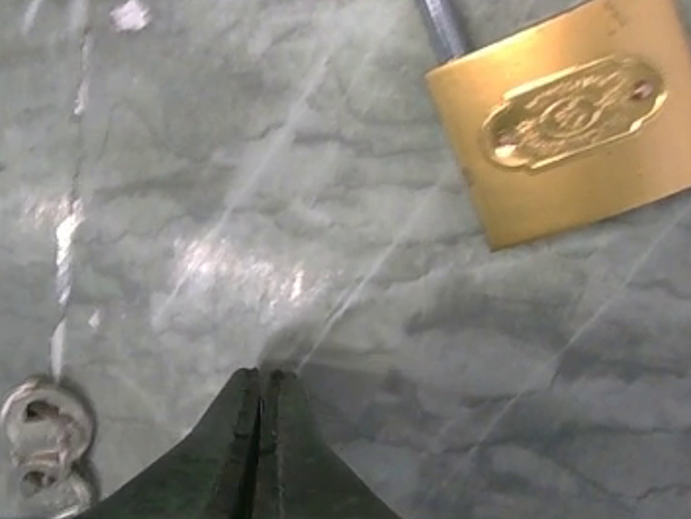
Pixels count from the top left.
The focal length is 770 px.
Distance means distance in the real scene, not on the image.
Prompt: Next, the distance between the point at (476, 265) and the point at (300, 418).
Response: approx 4.5 cm

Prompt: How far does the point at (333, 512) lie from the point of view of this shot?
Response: Maybe 8.0 cm.

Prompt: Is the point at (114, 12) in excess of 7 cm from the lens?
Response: yep

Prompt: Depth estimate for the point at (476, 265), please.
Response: It's about 13.8 cm away.

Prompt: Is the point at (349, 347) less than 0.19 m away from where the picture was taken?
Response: yep

